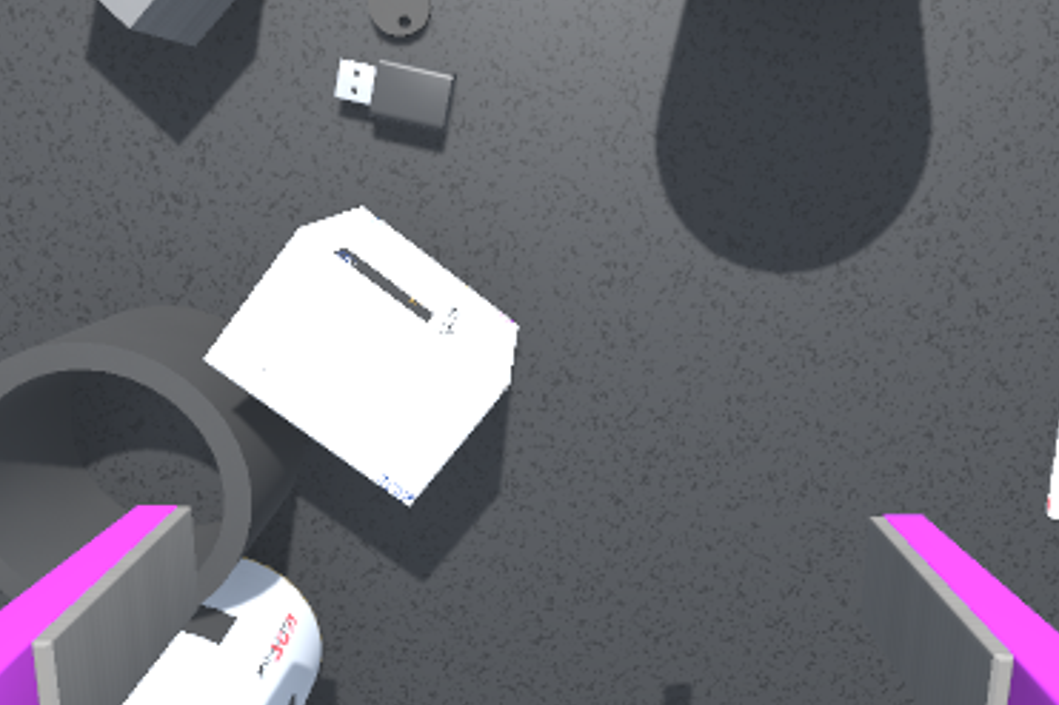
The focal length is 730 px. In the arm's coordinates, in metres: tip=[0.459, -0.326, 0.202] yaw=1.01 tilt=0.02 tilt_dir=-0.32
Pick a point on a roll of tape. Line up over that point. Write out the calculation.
Roll of tape: pixel (44, 480)
Going straight down, the gripper lands at: (538, 337)
Gap right in the image ≈ -0.167 m
Gap up in the image ≈ -0.046 m
Image right, in the arm's axes = (cos(yaw), sin(yaw)) = (cos(1.01), sin(1.01)) = (0.532, 0.847)
Image up, in the arm's axes = (-sin(yaw), cos(yaw)) = (-0.847, 0.532)
Move = gap right × image right + gap up × image up = -0.167 × (0.532, 0.847) + (-0.046) × (-0.847, 0.532) = (-0.050, -0.166) m
Target = tip + move = (0.459, -0.326) + (-0.050, -0.166) = (0.409, -0.492) m
Length of the move = √((-0.050)² + (-0.166)²) = 0.173 m
Lined up already (within 0.02 m)? 0.173 ≥ 0.02, so no
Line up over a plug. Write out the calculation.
Plug: pixel (401, 92)
Going straight down, the gripper lands at: (538, 337)
Gap right in the image ≈ -0.044 m
Gap up in the image ≈ 0.082 m
Image right, in the arm's axes = (cos(yaw), sin(yaw)) = (cos(1.01), sin(1.01)) = (0.532, 0.847)
Image up, in the arm's axes = (-sin(yaw), cos(yaw)) = (-0.847, 0.532)
Move = gap right × image right + gap up × image up = -0.044 × (0.532, 0.847) + 0.082 × (-0.847, 0.532) = (-0.093, 0.006) m
Target = tip + move = (0.459, -0.326) + (-0.093, 0.006) = (0.366, -0.320) m
Length of the move = √((-0.093)² + 0.006²) = 0.093 m
Lined up already (within 0.02 m)? 0.093 ≥ 0.02, so no
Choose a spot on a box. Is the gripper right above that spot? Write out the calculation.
Box: pixel (369, 349)
Going straight down, the gripper lands at: (538, 337)
Gap right in the image ≈ -0.043 m
Gap up in the image ≈ 0.014 m
Image right, in the arm's axes = (cos(yaw), sin(yaw)) = (cos(1.01), sin(1.01)) = (0.532, 0.847)
Image up, in the arm's axes = (-sin(yaw), cos(yaw)) = (-0.847, 0.532)
Move = gap right × image right + gap up × image up = -0.043 × (0.532, 0.847) + 0.014 × (-0.847, 0.532) = (-0.035, -0.029) m
Target = tip + move = (0.459, -0.326) + (-0.035, -0.029) = (0.424, -0.355) m
Length of the move = √((-0.035)² + (-0.029)²) = 0.045 m
Lined up (within 0.02 m)? 0.045 ≥ 0.02, so no
